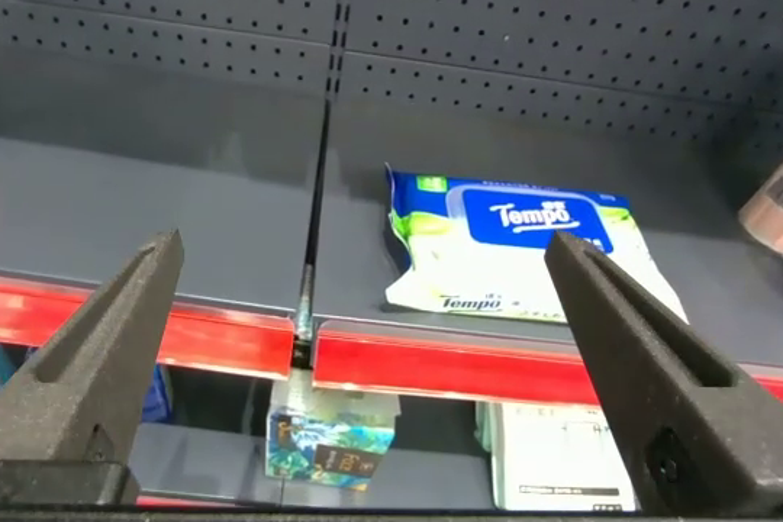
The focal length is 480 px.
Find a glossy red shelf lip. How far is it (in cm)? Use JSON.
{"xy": [364, 361], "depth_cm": 31.5}
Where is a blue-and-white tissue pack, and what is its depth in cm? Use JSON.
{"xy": [474, 226], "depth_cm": 32.6}
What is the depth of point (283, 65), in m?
0.50
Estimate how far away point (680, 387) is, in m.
0.08
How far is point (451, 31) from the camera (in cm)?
47.0
